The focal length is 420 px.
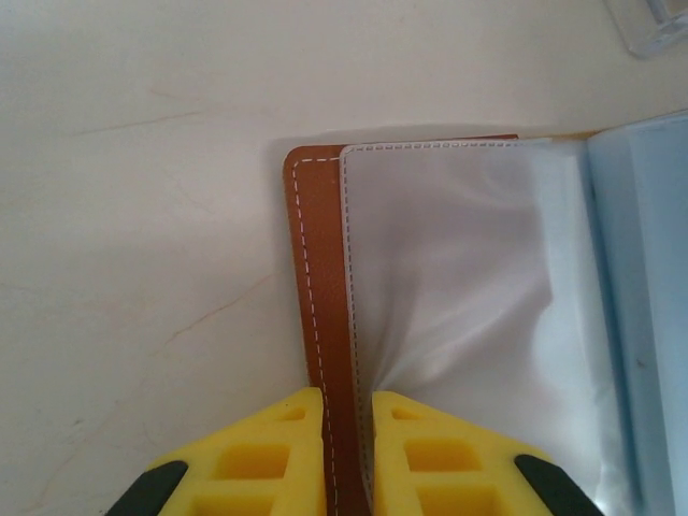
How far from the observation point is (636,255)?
95 millimetres

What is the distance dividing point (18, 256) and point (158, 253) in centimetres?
2.7

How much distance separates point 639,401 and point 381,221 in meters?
0.074

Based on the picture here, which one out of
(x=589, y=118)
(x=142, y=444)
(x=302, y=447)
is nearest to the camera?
(x=302, y=447)

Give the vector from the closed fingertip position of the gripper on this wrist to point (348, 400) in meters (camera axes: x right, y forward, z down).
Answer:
(-0.001, 0.000, -0.003)

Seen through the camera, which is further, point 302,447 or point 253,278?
point 253,278

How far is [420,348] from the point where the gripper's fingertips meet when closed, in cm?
2.1

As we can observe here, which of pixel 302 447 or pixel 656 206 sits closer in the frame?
pixel 302 447

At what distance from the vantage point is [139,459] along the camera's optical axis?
0.088 metres

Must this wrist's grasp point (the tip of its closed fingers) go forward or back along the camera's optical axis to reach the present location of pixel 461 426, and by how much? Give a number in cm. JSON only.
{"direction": "back", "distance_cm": 2.0}

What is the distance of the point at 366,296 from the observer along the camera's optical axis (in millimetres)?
94

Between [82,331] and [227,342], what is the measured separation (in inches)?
1.17

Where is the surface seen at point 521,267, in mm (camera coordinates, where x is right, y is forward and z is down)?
(42, 99, 2)

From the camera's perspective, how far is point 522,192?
9.9 cm

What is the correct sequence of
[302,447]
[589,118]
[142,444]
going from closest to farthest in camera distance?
[302,447]
[142,444]
[589,118]

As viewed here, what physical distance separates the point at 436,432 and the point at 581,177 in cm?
7.1

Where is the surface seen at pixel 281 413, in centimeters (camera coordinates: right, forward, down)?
(-1.2, 8.1, 3.0)

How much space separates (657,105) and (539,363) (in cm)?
8.3

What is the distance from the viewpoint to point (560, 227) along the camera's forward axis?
0.101m

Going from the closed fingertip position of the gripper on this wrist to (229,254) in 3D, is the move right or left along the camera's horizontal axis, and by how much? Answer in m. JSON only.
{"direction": "left", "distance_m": 0.027}

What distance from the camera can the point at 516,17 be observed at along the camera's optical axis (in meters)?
0.113

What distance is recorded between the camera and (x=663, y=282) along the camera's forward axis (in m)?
0.094

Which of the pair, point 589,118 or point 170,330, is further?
point 589,118

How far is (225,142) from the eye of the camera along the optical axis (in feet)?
0.315

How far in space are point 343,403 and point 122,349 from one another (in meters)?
0.049

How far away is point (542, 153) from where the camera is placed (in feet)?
0.330

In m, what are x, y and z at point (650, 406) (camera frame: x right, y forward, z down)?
(0.070, 0.096, 0.034)
